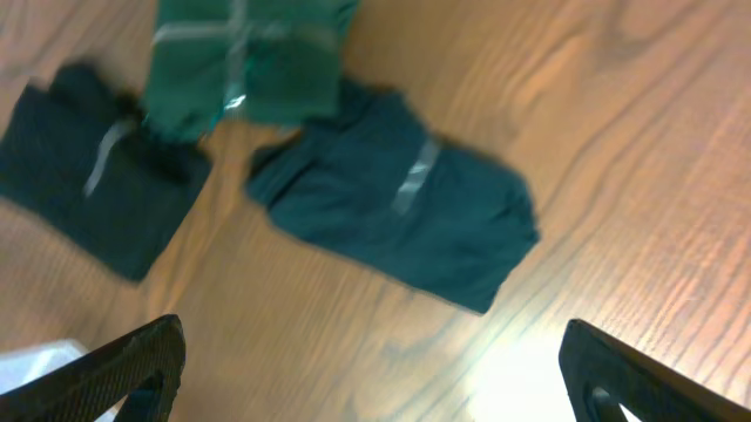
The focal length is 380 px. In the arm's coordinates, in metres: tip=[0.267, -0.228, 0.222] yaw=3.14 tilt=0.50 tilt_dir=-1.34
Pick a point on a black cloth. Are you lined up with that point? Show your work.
Black cloth: pixel (450, 246)
Going straight down, the gripper lands at: (406, 269)
Error right in the image ≈ 0.034 m
Error up in the image ≈ 0.018 m
Image right, in the arm's axes = (cos(yaw), sin(yaw)) = (cos(3.14), sin(3.14)) = (-1.000, 0.002)
Image up, in the arm's axes = (-sin(yaw), cos(yaw)) = (-0.002, -1.000)
Move = error right × image right + error up × image up = 0.034 × (-1.000, 0.002) + 0.018 × (-0.002, -1.000) = (-0.034, -0.018) m
Goal = tip + move = (0.267, -0.228) + (-0.034, -0.018) = (0.233, -0.246) m
Length of the move = √((-0.034)² + (-0.018)²) = 0.038 m
Lined up (within 0.02 m)? 0.038 ≥ 0.02, so no
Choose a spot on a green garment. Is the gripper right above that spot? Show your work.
Green garment: pixel (290, 65)
Going straight down, the gripper lands at: (406, 269)
Error right in the image ≈ -0.089 m
Error up in the image ≈ 0.160 m
Image right, in the arm's axes = (cos(yaw), sin(yaw)) = (cos(3.14), sin(3.14)) = (-1.000, 0.002)
Image up, in the arm's axes = (-sin(yaw), cos(yaw)) = (-0.002, -1.000)
Move = error right × image right + error up × image up = -0.089 × (-1.000, 0.002) + 0.160 × (-0.002, -1.000) = (0.089, -0.160) m
Goal = tip + move = (0.267, -0.228) + (0.089, -0.160) = (0.356, -0.388) m
Length of the move = √(0.089² + (-0.160)²) = 0.183 m
Lined up (within 0.02 m)? 0.183 ≥ 0.02, so no
